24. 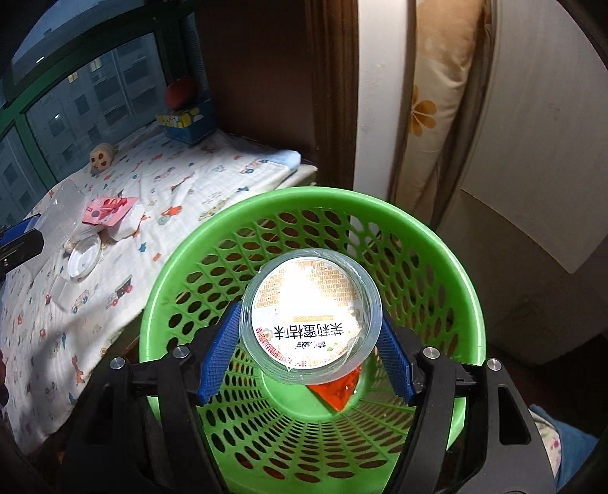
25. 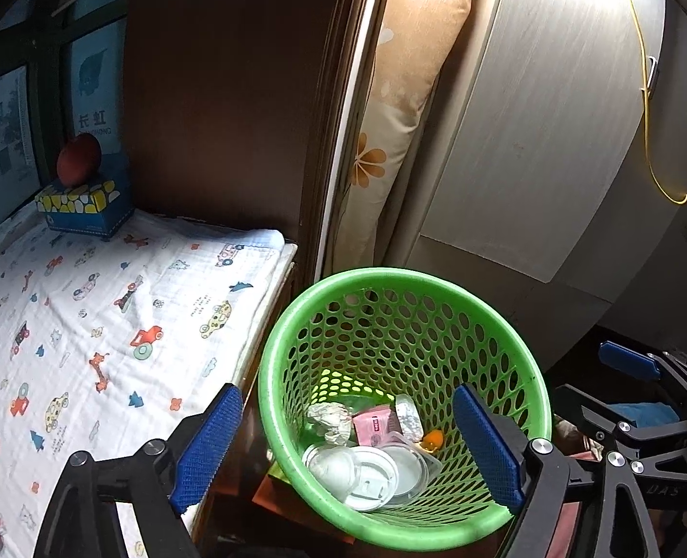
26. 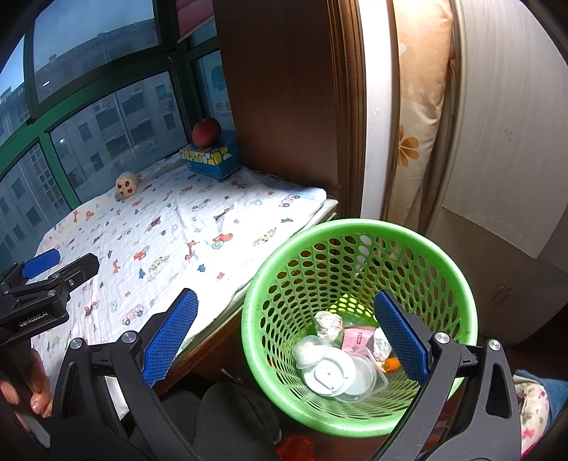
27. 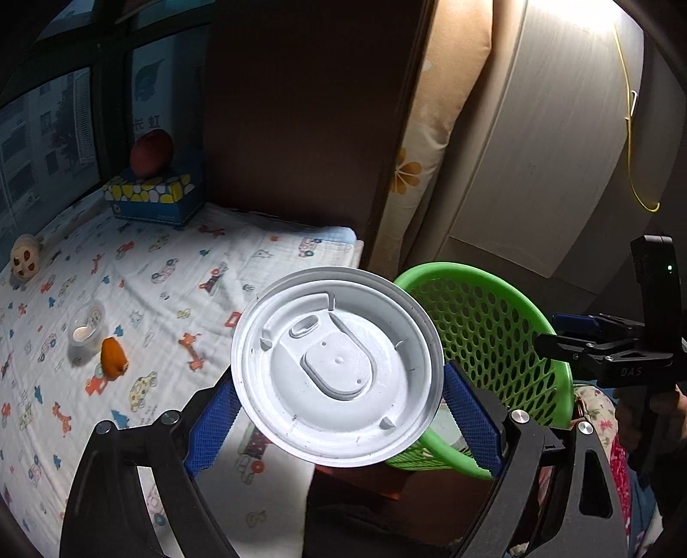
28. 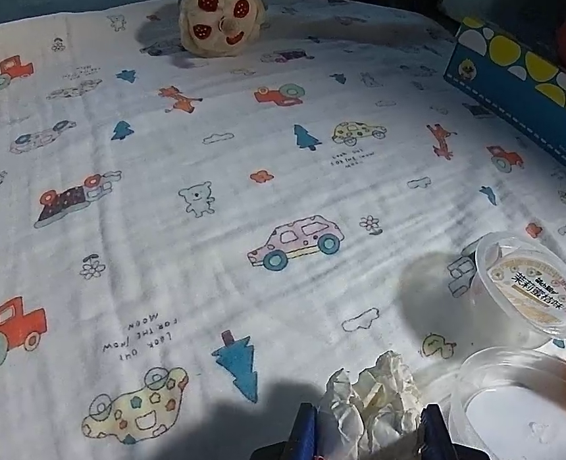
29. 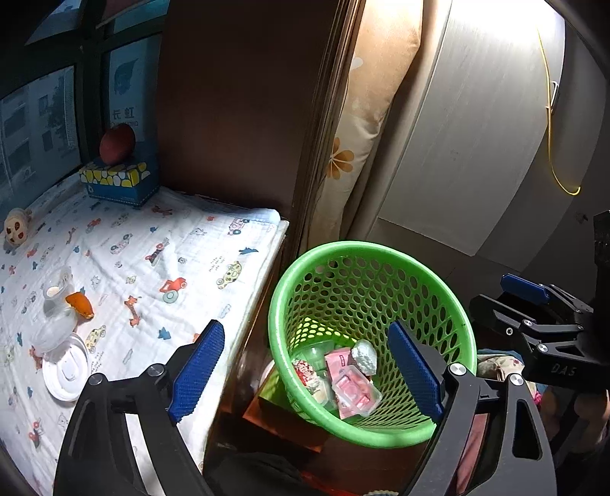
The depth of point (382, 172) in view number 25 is 63.3 centimeters.
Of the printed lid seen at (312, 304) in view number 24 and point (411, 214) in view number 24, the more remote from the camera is point (411, 214) in view number 24.
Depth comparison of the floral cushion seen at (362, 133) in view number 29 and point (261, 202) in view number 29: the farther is the floral cushion seen at (362, 133) in view number 29.
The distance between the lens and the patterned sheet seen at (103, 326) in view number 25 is 25.7 centimeters.
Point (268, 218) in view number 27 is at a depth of 41.7 centimeters.
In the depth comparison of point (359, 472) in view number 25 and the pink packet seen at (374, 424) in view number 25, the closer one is point (359, 472) in view number 25.
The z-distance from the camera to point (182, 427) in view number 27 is 6.4 centimeters.
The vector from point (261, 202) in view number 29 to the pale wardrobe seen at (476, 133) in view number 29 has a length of 52.9 centimeters.
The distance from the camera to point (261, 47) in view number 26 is 31.0 centimeters.
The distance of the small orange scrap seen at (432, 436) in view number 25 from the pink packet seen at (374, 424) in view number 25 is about 8.2 centimeters.
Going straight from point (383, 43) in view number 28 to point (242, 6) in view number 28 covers 21.0 centimeters.
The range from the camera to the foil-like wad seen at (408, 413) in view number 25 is 35.8 centimeters.
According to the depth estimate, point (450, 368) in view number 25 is 35.0 centimeters from the camera.
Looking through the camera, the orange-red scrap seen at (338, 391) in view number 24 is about 29.3 centimeters away.
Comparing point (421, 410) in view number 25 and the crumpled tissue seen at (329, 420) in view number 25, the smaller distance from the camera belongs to the crumpled tissue seen at (329, 420) in view number 25.
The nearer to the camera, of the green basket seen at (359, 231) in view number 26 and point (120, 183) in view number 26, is the green basket seen at (359, 231) in view number 26.
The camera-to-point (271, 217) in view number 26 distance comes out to 40.7 centimeters.
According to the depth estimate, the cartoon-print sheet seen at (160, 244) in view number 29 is 32.9 centimeters from the camera.
